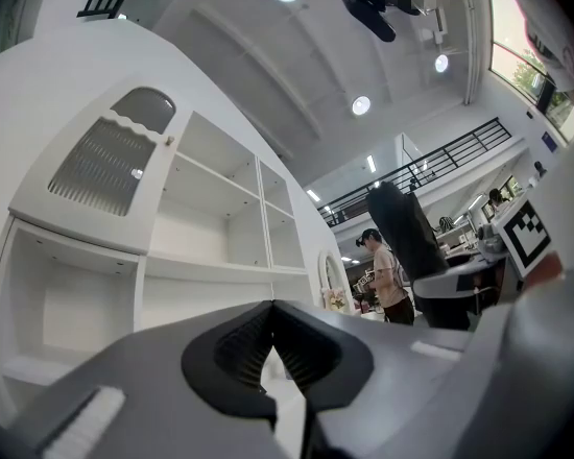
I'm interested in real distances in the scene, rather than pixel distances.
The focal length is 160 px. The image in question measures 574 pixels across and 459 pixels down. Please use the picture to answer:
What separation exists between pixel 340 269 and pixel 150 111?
2.296 metres

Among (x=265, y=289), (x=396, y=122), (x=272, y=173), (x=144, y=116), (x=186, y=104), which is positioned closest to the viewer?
(x=144, y=116)

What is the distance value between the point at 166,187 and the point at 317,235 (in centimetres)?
174.9

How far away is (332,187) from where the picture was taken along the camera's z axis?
6.093 metres

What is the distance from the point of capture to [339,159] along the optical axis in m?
5.500

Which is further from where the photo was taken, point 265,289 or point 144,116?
point 265,289

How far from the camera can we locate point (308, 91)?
12.924 feet

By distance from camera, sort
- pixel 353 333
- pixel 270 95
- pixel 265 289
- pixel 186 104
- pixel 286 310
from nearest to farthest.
pixel 353 333
pixel 286 310
pixel 186 104
pixel 265 289
pixel 270 95

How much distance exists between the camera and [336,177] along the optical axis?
588.2cm

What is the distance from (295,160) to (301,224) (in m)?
5.034

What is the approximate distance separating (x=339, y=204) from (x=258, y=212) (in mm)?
4754

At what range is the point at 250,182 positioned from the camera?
753 millimetres

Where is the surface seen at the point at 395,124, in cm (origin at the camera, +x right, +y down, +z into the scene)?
(389.5, -366.2, 441.5)

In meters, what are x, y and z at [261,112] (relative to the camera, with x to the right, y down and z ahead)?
(-0.753, -3.711, 4.224)

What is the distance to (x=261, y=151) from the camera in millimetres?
1547

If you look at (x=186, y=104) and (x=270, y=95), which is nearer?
(x=186, y=104)

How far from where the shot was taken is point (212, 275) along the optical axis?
0.477 m

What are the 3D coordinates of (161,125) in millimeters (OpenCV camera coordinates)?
(-380, -320, 342)

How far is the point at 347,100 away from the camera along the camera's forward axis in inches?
164.45

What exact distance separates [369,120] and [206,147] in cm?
617.6

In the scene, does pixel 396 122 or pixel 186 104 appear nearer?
pixel 186 104

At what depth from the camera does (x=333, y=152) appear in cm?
545.7

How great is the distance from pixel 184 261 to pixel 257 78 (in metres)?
5.257
